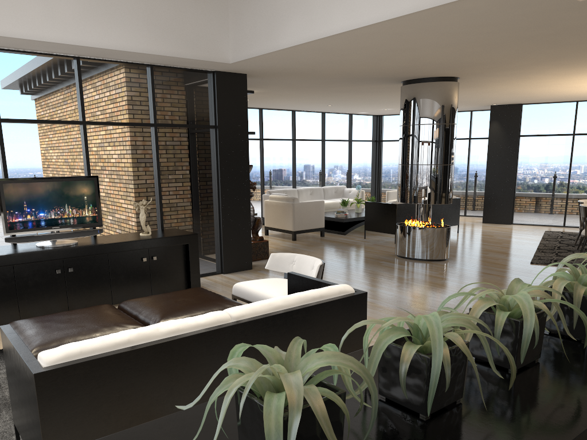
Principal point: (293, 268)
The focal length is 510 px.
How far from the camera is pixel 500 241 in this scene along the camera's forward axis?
9.68m

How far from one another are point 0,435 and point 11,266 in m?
2.41

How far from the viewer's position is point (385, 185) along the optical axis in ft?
48.0

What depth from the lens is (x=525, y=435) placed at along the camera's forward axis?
104cm

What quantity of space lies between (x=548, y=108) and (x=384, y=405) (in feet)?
39.5

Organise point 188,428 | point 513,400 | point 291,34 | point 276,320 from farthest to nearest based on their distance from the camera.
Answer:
point 291,34
point 276,320
point 513,400
point 188,428

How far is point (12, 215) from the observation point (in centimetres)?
508

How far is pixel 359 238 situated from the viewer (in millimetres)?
10178

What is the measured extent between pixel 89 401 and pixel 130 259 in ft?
11.7

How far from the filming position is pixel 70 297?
535cm

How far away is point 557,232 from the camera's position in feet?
34.8

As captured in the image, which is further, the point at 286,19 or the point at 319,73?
the point at 319,73

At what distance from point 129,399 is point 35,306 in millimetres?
3297

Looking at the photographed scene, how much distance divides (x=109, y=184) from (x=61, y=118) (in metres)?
0.88

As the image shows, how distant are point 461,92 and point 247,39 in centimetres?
501

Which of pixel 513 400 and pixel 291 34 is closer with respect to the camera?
pixel 513 400

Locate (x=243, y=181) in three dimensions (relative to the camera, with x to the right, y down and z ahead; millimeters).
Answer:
(-701, -1225, 7155)

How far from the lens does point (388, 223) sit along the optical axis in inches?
377

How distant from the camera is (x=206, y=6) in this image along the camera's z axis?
5.81 m

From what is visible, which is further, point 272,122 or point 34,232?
point 272,122

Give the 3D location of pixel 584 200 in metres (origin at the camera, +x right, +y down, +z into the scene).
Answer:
(5.33, -1.25, 9.25)

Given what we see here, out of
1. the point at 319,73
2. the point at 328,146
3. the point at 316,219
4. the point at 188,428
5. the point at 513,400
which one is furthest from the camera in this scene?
the point at 328,146

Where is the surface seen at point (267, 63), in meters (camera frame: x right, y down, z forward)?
(-0.31, -2.49, 6.17)
